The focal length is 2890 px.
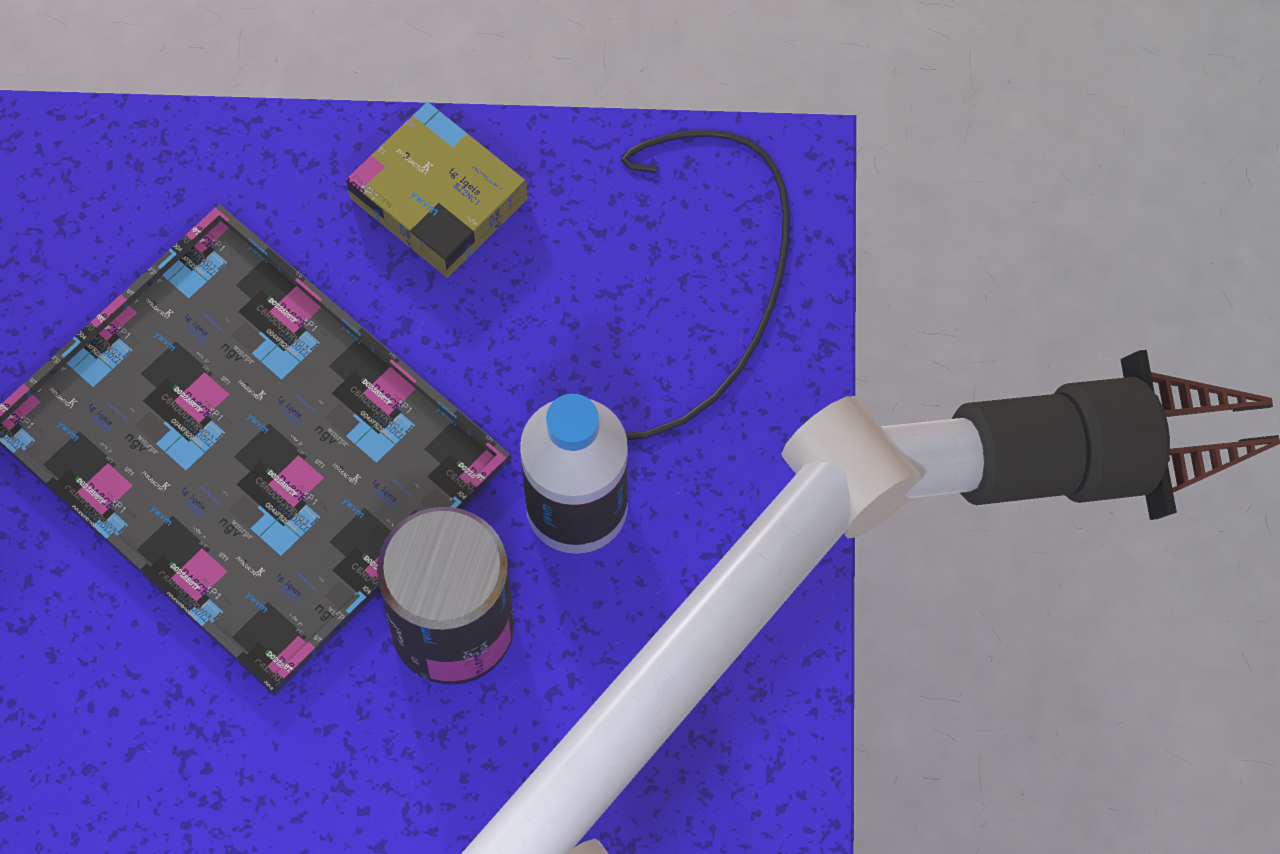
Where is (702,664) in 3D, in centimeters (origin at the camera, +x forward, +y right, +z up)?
(148.7, 3.2, -12.2)

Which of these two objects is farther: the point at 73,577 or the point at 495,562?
the point at 73,577

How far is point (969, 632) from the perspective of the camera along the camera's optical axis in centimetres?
265.6

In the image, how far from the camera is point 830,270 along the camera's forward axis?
6.010 ft

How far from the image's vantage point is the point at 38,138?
186.7cm

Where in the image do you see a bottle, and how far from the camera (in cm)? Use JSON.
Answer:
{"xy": [575, 474], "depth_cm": 166.1}

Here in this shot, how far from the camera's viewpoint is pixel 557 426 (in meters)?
1.640

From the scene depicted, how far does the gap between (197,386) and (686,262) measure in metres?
0.317

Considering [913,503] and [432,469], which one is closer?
[432,469]

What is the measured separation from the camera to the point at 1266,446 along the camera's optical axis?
1.661 meters

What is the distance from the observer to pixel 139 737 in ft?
5.616

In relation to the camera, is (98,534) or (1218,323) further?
(1218,323)

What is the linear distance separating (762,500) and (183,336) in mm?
377

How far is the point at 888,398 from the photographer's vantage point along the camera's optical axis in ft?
9.010

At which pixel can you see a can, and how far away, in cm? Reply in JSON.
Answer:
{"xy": [446, 595], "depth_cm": 163.0}

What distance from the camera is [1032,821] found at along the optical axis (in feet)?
8.487

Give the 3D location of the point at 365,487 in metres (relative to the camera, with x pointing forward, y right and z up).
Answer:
(1.771, -0.168, -0.037)

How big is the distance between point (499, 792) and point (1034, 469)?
37.3cm

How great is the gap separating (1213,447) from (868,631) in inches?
40.55
